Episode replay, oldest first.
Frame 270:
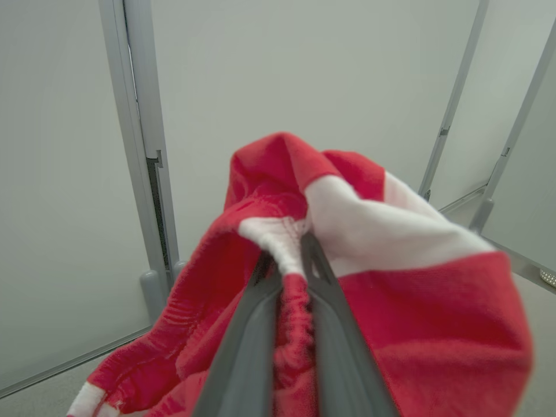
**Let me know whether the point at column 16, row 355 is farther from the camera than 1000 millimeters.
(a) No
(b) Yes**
(a) No

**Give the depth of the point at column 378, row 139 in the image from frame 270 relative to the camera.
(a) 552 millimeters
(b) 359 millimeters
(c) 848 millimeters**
(c) 848 millimeters

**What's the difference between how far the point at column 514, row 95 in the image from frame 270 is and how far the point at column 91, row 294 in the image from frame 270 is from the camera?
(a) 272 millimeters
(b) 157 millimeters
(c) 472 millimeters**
(c) 472 millimeters

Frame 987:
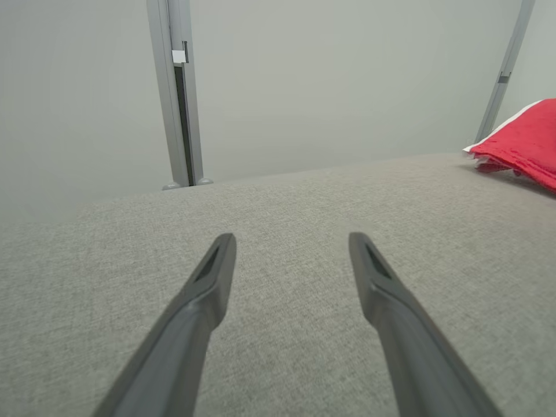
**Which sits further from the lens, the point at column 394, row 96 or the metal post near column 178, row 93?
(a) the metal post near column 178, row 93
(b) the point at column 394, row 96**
(b) the point at column 394, row 96

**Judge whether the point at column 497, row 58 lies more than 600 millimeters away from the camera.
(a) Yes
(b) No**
(a) Yes

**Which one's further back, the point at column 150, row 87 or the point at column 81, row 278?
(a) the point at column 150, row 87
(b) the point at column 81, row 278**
(a) the point at column 150, row 87

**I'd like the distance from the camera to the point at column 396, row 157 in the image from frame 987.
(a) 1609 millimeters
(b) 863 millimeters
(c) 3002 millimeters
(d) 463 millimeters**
(b) 863 millimeters

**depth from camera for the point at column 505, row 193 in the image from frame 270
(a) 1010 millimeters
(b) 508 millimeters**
(a) 1010 millimeters

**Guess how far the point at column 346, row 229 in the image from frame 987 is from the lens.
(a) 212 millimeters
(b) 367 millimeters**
(a) 212 millimeters

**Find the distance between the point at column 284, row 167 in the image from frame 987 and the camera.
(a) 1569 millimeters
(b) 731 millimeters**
(b) 731 millimeters

